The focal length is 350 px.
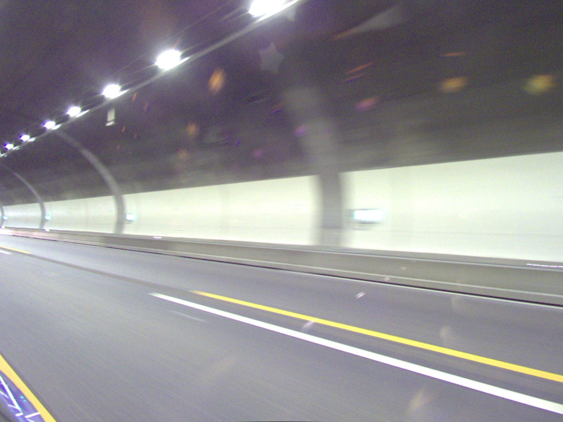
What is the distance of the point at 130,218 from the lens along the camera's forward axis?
87.4 feet

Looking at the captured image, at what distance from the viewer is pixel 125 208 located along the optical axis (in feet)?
88.7

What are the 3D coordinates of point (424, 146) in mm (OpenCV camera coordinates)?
(4734, -2070, 11593)

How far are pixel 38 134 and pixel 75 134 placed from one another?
4345mm

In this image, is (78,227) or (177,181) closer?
(177,181)

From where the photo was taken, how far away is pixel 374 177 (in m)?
13.1

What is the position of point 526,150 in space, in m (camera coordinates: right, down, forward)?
(6.94, -1.67, 9.92)

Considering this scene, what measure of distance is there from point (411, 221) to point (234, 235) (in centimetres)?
937

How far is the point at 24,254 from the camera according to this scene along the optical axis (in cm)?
1520

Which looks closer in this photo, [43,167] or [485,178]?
[485,178]

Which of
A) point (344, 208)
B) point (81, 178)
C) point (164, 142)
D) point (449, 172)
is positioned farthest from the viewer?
point (81, 178)

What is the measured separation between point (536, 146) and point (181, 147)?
1574cm

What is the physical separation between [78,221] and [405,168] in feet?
104

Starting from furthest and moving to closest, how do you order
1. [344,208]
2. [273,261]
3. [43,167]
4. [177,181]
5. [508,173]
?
[43,167] → [177,181] → [344,208] → [508,173] → [273,261]

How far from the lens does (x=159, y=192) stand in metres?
23.3

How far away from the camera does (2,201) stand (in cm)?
5035

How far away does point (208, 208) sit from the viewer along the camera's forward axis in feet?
66.3

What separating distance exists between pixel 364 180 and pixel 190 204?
1172 centimetres

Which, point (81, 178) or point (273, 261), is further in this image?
point (81, 178)

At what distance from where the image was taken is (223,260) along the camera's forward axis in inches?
420

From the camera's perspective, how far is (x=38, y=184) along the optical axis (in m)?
36.5

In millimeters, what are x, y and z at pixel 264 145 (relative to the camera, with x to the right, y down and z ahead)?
(-745, -2823, 15611)

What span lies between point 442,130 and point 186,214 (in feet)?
51.0
